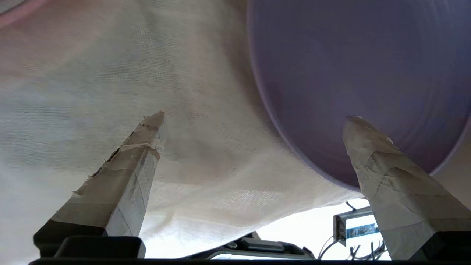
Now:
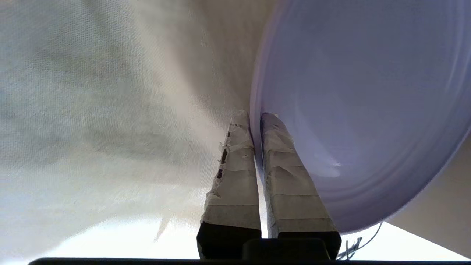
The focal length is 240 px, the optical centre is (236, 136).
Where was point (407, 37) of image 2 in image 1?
[439, 46]
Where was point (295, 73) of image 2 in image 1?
[335, 85]
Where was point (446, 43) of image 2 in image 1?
out of view
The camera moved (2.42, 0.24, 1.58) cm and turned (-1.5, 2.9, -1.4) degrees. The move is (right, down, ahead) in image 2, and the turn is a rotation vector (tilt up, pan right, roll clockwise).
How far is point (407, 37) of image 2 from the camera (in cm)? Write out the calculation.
Match in image 1: (439, 46)
Lens distortion: small
Corrected for the turn = (439, 46) rotated by (1.5, -2.9, 1.4) degrees = (423, 47)
Disparity in x = 423 - 407 = 16 px
Pixels from centre = 423 - 236 = 187 px
Depth = (focal length * move right - pixels from centre * move ahead) / disparity = (240 * 2.42 - 187 * 1.58) / 16 = (580.8 - 295.46) / 16 = 285.34 / 16 = 17.8 cm
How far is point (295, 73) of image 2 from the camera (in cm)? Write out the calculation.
Match in image 1: (335, 85)
Lens distortion: small
Corrected for the turn = (335, 85) rotated by (1.5, -2.9, 1.4) degrees = (323, 82)
Disparity in x = 323 - 295 = 28 px
Pixels from centre = 323 - 236 = 87 px
Depth = (focal length * move right - pixels from centre * move ahead) / disparity = (240 * 2.42 - 87 * 1.58) / 28 = (580.8 - 137.46) / 28 = 443.34 / 28 = 15.8 cm
